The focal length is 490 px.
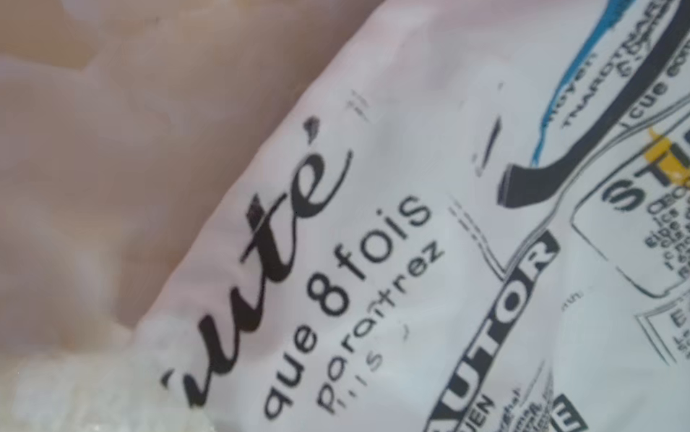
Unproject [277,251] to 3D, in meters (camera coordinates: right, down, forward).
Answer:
(-0.015, 0.007, 0.105)

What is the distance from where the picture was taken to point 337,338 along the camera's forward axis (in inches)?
4.43

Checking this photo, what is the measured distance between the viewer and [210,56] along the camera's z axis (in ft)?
0.35

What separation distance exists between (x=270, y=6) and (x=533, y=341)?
11.6 cm

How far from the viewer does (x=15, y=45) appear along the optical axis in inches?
3.24

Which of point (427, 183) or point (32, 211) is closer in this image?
point (32, 211)

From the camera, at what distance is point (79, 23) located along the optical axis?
0.289 feet

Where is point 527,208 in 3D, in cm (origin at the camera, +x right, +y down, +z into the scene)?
(4.6, -0.2, 14.0)

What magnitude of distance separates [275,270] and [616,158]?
0.10m

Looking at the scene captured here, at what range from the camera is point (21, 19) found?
0.08 meters

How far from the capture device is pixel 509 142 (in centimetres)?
12.8

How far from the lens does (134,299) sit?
0.11 meters

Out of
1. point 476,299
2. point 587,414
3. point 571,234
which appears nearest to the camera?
point 476,299

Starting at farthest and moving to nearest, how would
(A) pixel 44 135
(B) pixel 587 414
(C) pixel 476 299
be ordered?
(B) pixel 587 414 → (C) pixel 476 299 → (A) pixel 44 135

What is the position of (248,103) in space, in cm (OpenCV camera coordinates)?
(-2.4, -2.5, 11.3)

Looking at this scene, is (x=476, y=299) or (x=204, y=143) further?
(x=476, y=299)

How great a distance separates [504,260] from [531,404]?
0.05m

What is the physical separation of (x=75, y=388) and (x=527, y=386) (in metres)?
0.13

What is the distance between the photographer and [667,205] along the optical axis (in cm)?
16.6

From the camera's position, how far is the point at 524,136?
0.13 metres

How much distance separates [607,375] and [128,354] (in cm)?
15.6
